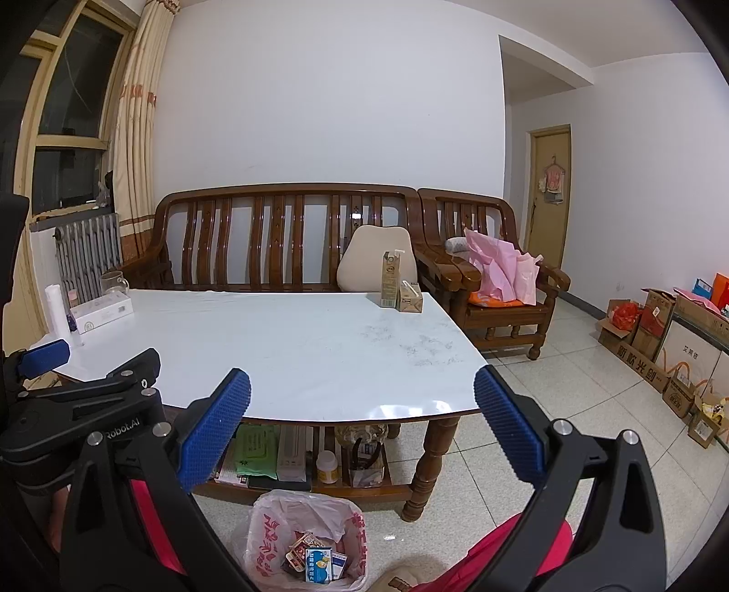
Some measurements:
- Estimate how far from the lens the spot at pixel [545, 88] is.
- 7.1 ft
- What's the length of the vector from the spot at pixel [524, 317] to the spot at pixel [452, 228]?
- 2.4 ft
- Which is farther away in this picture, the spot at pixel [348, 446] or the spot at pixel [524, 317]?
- the spot at pixel [524, 317]
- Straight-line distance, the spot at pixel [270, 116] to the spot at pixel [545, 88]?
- 10.4 ft
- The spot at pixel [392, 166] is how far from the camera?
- 5.3 ft
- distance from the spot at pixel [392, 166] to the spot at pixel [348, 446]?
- 5.0 ft
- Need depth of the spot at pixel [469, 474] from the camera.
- 2.4 ft
